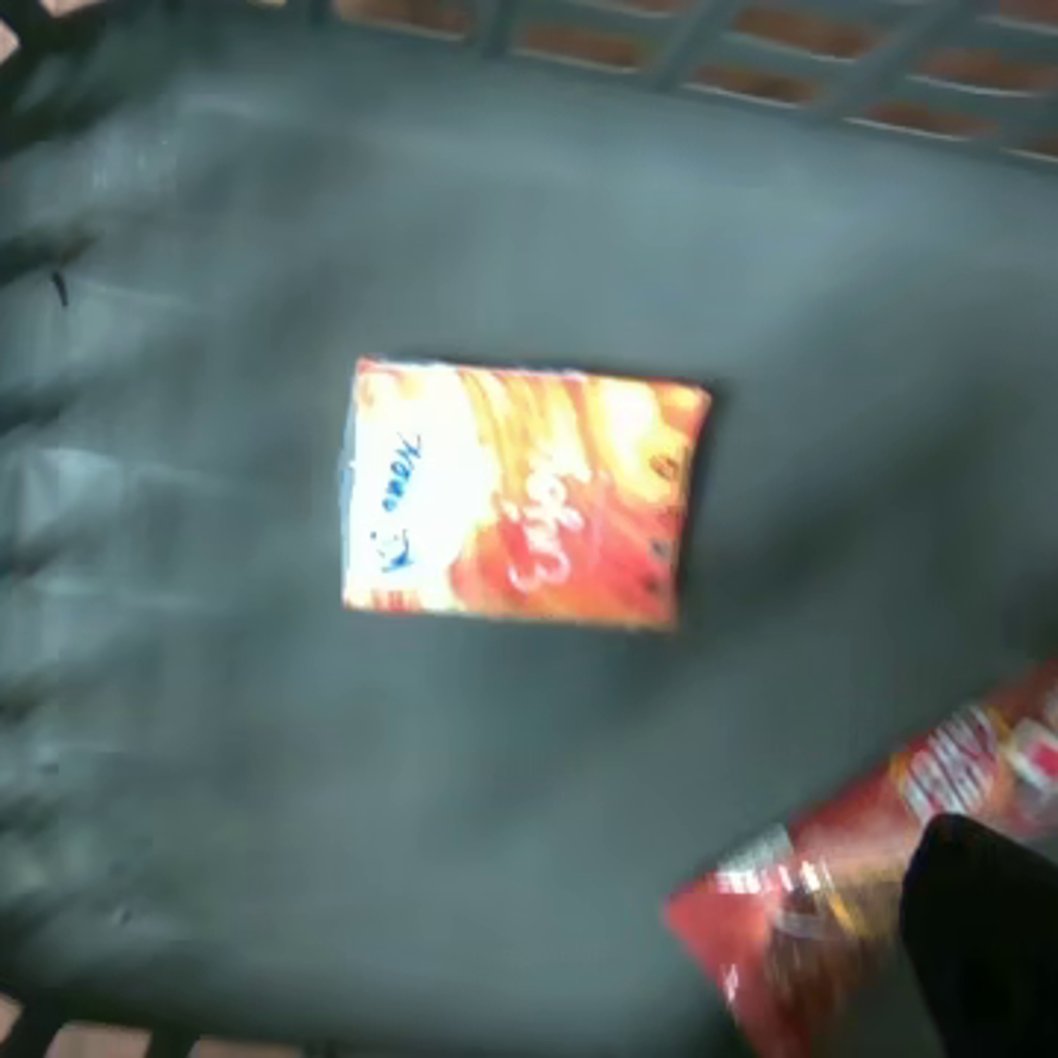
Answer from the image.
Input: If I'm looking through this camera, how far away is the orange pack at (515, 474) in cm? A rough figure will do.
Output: Roughly 20 centimetres.
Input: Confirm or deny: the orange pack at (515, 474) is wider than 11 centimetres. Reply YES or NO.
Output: NO.
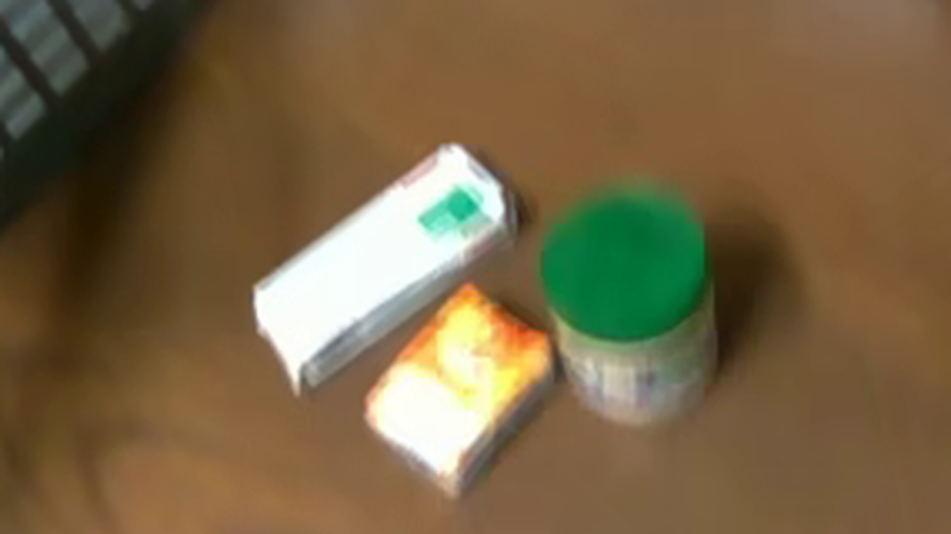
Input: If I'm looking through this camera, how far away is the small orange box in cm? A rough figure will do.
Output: Roughly 47 centimetres.
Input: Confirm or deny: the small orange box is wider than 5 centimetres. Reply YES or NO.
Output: YES.
